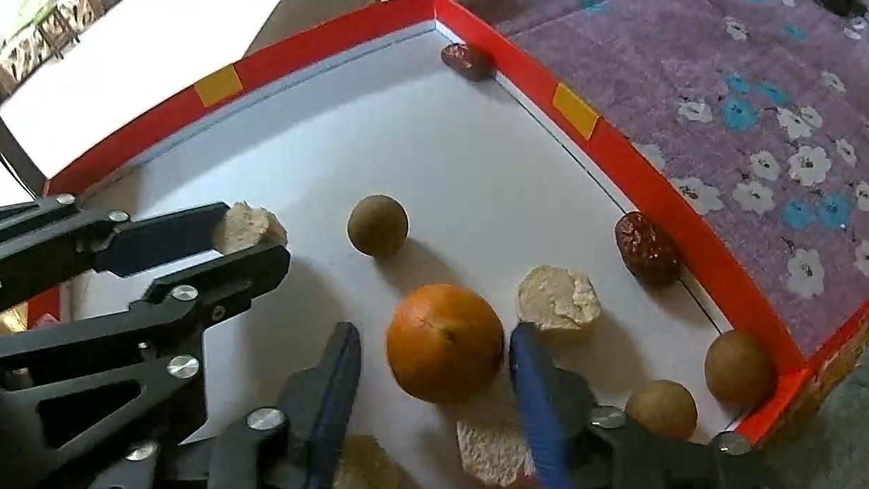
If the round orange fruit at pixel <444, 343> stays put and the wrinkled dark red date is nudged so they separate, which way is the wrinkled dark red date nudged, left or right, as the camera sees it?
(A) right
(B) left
A
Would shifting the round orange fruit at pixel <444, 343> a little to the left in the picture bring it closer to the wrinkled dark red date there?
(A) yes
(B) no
B
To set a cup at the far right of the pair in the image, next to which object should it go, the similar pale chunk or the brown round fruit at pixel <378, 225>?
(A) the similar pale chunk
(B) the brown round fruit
A
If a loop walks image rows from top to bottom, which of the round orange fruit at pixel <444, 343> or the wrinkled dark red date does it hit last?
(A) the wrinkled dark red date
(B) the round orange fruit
B
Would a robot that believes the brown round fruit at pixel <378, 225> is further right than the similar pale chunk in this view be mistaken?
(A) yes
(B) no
A
